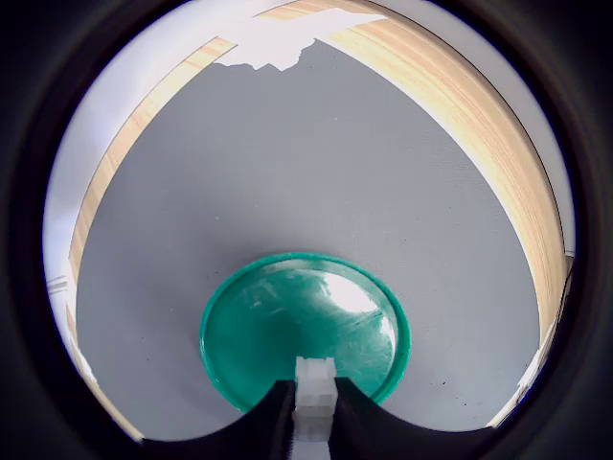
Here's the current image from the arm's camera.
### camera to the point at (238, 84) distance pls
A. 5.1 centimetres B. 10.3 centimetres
B.

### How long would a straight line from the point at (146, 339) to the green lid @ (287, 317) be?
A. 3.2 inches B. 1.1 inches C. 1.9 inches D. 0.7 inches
A.

